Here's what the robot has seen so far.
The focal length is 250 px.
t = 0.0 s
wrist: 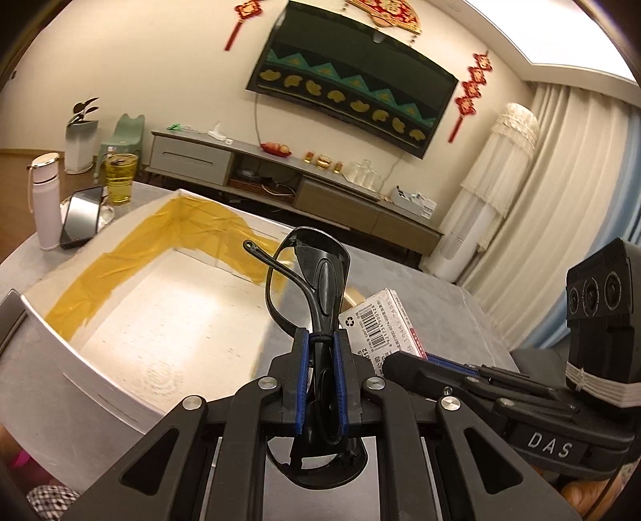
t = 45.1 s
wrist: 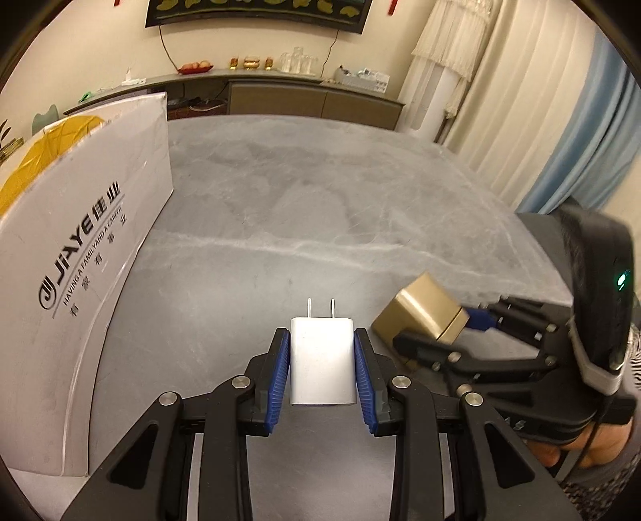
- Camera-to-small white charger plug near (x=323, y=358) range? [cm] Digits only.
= 11
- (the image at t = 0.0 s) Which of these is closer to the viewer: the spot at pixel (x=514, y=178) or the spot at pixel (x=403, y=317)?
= spot at pixel (x=403, y=317)
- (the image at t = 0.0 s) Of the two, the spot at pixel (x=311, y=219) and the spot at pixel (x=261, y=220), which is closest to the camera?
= spot at pixel (x=261, y=220)
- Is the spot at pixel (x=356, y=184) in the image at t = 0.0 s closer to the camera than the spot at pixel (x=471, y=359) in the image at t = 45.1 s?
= nope
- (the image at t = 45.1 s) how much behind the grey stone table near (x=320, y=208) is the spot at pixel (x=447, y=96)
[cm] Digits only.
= 101
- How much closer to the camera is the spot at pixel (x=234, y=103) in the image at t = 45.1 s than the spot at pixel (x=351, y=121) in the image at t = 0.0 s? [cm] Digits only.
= 40
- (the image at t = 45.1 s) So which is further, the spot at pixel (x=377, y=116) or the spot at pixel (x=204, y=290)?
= spot at pixel (x=377, y=116)
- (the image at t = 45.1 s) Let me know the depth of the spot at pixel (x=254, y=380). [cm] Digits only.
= 8
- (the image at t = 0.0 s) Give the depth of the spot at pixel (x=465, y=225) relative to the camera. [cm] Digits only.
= 170
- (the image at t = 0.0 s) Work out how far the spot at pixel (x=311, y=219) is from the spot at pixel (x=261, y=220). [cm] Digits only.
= 147
